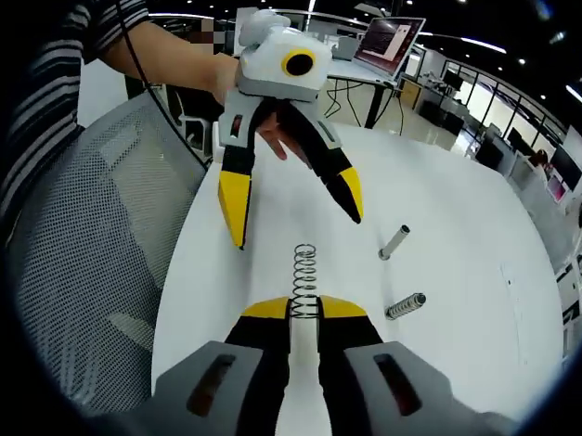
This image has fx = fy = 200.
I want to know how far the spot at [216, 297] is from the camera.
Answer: Approx. 7.1 inches
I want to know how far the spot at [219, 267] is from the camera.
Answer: Approx. 8.0 inches
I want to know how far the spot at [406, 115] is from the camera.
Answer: Approx. 124.8 inches
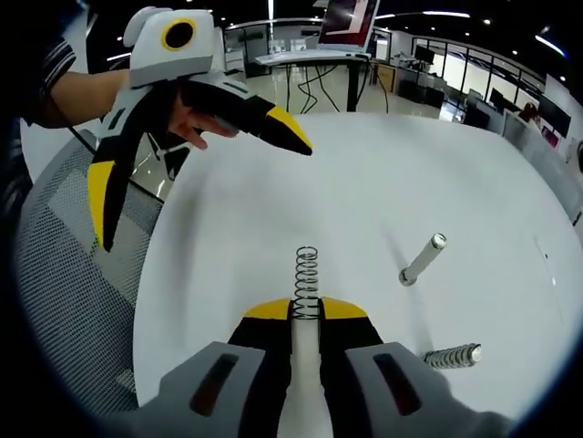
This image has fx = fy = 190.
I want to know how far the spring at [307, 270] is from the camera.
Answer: Approx. 6.0 inches
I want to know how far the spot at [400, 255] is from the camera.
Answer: Approx. 6.2 inches
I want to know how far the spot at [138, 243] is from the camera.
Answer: Approx. 6.9 inches
